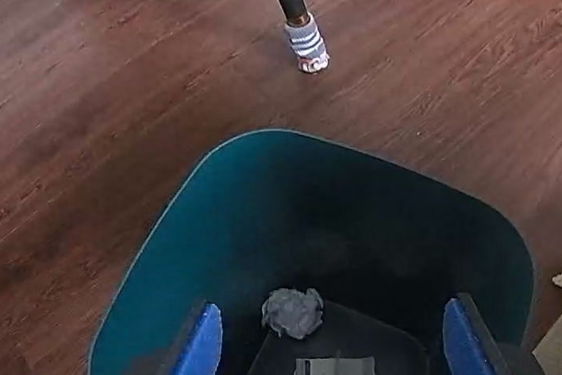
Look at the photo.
* **crumpled paper ball pixel:** (292,312)
* **teal bin (x, y):** (142,268)
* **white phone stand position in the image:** no white phone stand in view
